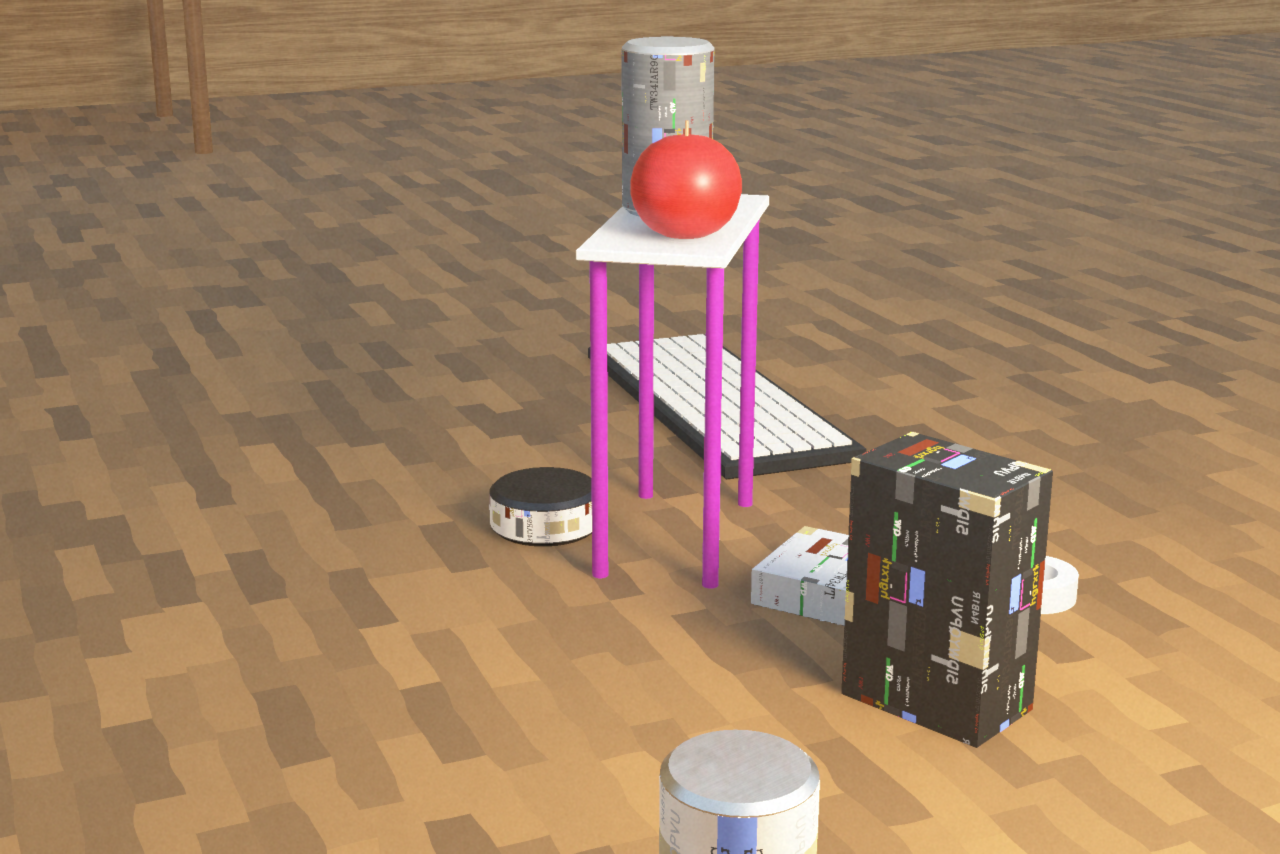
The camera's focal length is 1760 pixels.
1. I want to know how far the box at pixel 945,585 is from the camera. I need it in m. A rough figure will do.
Roughly 1.0 metres.
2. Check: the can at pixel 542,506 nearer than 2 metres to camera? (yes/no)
Yes
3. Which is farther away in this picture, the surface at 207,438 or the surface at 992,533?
The surface at 207,438, I'd say.
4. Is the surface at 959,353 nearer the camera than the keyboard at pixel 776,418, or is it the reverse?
The keyboard at pixel 776,418 sits closer.
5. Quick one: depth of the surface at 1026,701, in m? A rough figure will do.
Roughly 1.1 metres.
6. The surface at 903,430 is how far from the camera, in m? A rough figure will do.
Around 1.6 metres.
